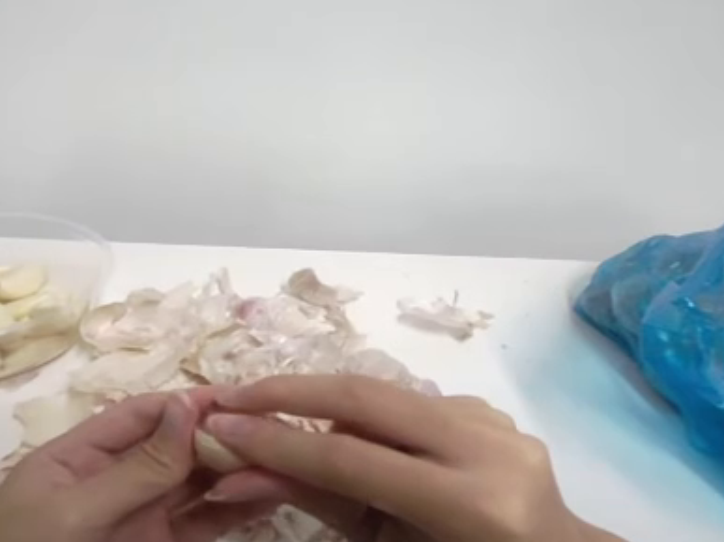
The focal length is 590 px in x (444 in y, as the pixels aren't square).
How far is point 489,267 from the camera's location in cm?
51.3

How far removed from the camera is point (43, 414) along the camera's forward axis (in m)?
0.29

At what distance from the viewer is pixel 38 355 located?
1.004ft

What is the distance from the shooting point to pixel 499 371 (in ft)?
1.28

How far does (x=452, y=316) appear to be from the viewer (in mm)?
426

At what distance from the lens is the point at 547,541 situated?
0.552 ft

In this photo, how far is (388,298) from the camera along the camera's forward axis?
17.29 inches

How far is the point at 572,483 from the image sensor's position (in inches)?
13.03

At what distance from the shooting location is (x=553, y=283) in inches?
19.89

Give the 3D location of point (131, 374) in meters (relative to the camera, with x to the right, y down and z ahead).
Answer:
(-0.118, 0.068, 0.305)
